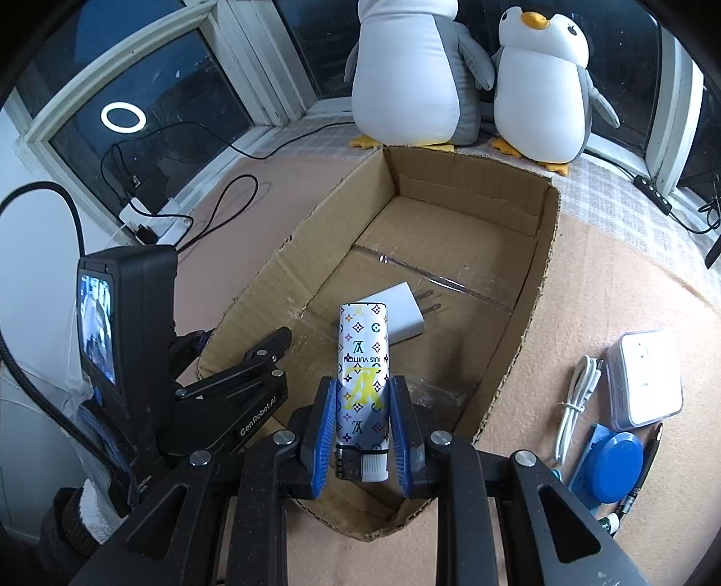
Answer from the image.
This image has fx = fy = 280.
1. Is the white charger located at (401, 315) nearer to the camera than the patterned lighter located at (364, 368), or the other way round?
patterned lighter
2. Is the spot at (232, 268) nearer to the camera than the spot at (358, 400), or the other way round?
spot at (358, 400)
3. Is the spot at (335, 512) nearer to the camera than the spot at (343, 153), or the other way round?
spot at (335, 512)
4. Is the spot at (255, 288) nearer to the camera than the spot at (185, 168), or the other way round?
spot at (255, 288)
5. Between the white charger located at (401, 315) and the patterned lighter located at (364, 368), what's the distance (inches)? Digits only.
3.2
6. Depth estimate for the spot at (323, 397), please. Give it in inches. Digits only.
3.9
